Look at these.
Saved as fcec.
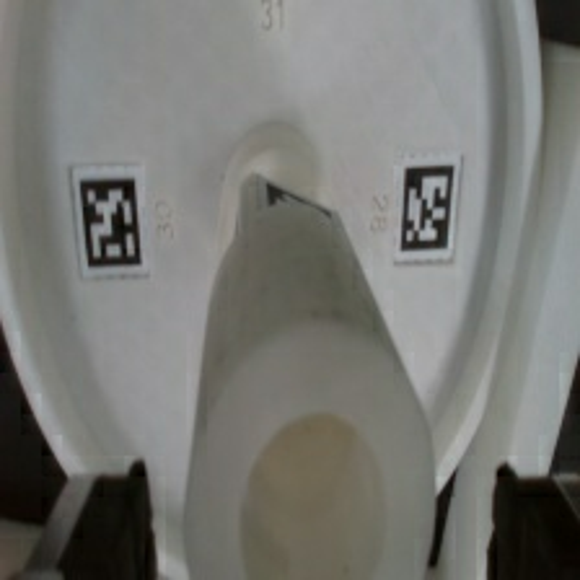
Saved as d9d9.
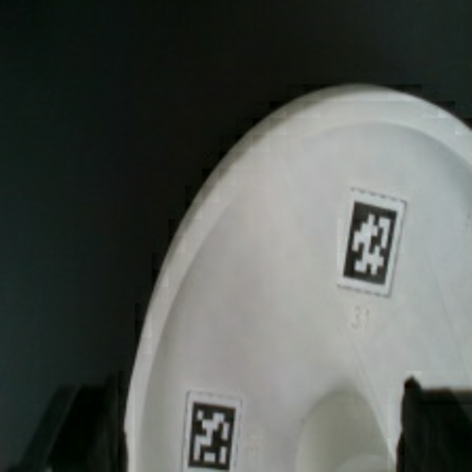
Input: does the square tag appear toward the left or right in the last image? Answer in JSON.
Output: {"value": "right"}
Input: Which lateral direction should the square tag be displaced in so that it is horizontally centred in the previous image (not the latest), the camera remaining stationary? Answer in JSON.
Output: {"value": "right"}
